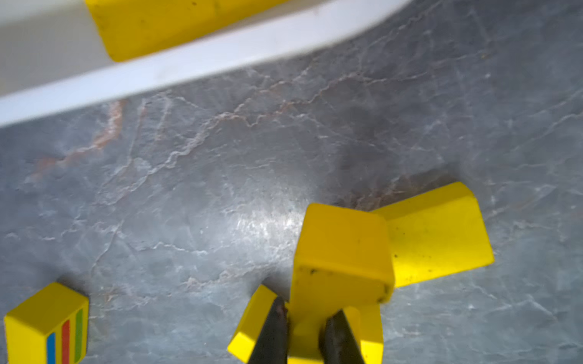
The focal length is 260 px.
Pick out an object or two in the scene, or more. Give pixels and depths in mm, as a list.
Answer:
- yellow striped block (45, 338): 163 mm

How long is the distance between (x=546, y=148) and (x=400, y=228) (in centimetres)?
6.4

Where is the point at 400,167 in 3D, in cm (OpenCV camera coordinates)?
(4.9, -0.7, 11.2)

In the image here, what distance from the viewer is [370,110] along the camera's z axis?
108mm

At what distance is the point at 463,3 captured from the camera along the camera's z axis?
89mm

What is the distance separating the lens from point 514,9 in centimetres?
8.6

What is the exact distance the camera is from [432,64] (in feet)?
0.320

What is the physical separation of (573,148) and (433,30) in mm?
70

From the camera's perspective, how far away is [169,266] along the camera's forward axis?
6.33 inches

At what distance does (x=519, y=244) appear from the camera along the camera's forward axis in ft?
0.368

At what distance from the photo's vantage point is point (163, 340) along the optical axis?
184mm

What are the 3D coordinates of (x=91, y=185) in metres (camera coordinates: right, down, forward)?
(-0.115, 0.001, 0.154)

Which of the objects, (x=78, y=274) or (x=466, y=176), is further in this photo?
(x=78, y=274)

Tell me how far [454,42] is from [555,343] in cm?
14.1

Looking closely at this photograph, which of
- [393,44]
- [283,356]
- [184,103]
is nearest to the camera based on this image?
[283,356]

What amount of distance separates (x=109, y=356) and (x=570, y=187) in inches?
11.46

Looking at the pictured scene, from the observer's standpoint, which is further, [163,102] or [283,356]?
[163,102]

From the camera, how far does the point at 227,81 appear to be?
0.117 metres
